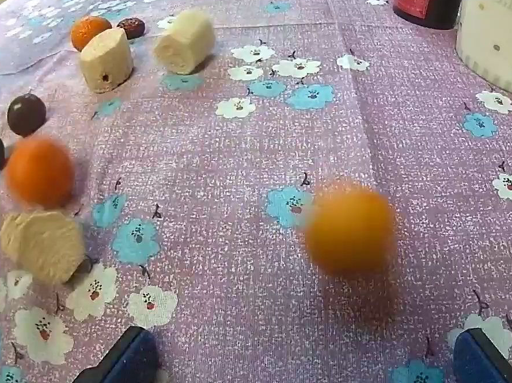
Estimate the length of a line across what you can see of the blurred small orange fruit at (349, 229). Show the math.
True size ≈ 3.0 cm
Edge pixels: (304, 227), (395, 232)
Apparent size = √((395 - 304)² + (232 - 227)²) = 91 px
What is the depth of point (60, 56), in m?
0.225
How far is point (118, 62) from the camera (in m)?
0.181
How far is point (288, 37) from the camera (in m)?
0.221
